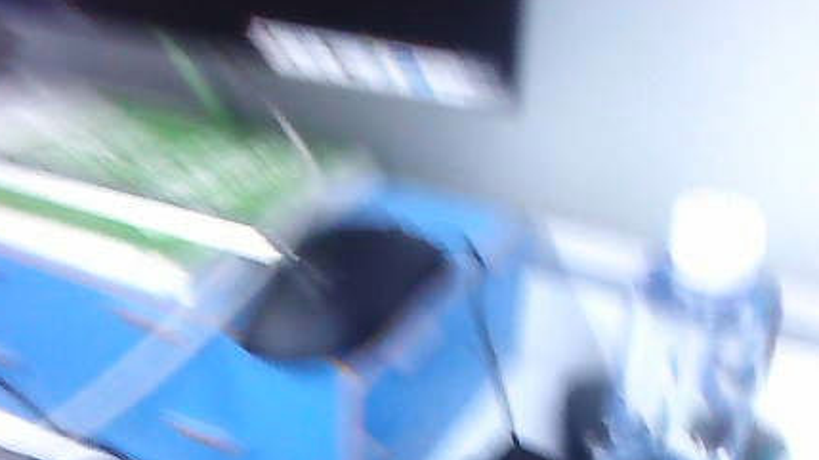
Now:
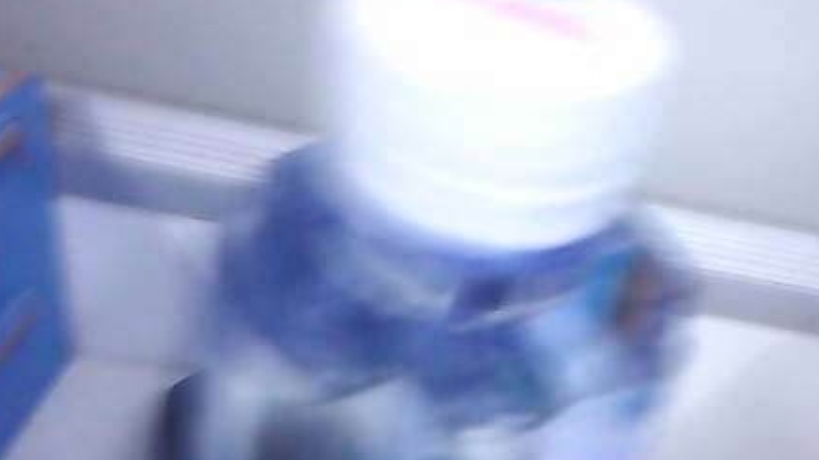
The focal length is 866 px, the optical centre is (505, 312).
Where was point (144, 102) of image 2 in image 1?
[579, 220]
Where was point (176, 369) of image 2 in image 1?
[573, 366]
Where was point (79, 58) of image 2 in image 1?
[551, 196]
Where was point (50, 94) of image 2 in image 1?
[535, 214]
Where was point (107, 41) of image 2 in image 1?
[567, 189]
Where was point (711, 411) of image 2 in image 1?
out of view
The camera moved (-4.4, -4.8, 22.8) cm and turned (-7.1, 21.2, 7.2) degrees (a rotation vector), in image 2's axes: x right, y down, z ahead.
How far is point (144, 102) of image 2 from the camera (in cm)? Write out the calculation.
In image 1: (579, 220)
Lens distortion: small
With the camera's turn undone = (579, 220) rotated by (7.1, -21.2, -7.2) degrees = (229, 114)
Shift in x = 229 - 144 = 85 px
Pixels from centre = 229 - 505 = -276 px
Depth = (focal length × move right - pixels from centre × move ahead) / shift = (866 × (-4.4) - (-276) × 22.8) / 85 = (-3810.4 - (-6292.8)) / 85 = 2482.4 / 85 = 29.2 cm
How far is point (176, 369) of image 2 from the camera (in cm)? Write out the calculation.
In image 1: (573, 366)
Lens distortion: small
With the camera's turn undone = (573, 366) rotated by (7.1, -21.2, -7.2) degrees = (245, 269)
Shift in y = 269 - 369 = -100 px
Pixels from centre = 269 - 312 = -43 px
Depth = (focal length × move down - pixels from centre × move ahead) / shift = (866 × (-4.8) - (-43) × 22.8) / (-100) = (-4156.8 - (-980.4)) / (-100) = -3176.4 / (-100) = 31.8 cm
